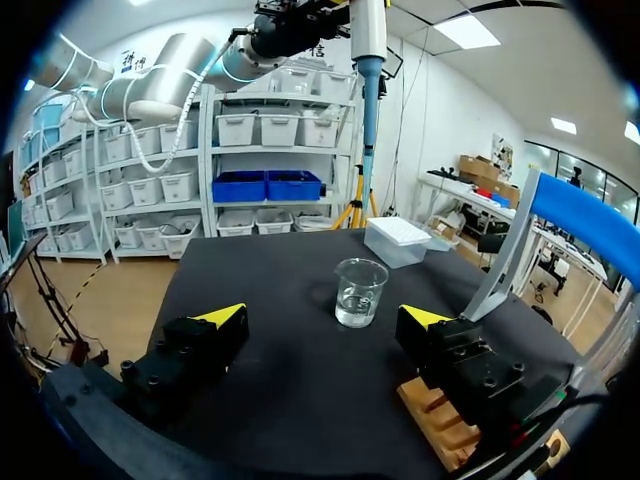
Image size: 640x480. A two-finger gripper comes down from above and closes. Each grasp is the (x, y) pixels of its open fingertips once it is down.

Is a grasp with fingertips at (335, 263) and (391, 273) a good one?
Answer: No

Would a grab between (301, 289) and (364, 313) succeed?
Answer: No

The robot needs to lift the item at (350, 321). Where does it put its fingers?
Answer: [[326, 281], [390, 295]]

